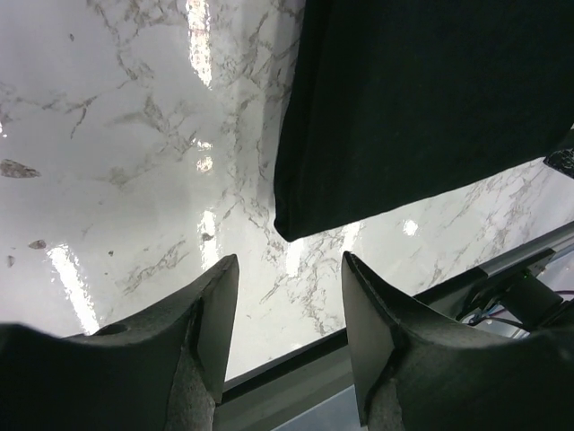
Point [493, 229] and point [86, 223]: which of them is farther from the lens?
Point [493, 229].
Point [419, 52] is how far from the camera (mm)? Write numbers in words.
One hundred forty-four millimetres.
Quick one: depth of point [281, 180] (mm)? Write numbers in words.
One hundred sixty-eight millimetres.
